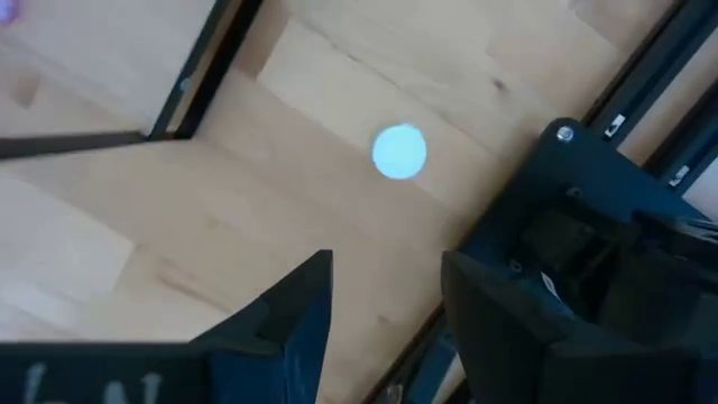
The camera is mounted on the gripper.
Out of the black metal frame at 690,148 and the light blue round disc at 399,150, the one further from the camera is the black metal frame.
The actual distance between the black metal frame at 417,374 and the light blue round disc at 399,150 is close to 0.158 m.
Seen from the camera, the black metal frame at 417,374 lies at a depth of 0.246 m.
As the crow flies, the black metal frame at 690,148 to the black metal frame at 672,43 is 0.066 m.
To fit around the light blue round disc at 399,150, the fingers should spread 0.025 m.
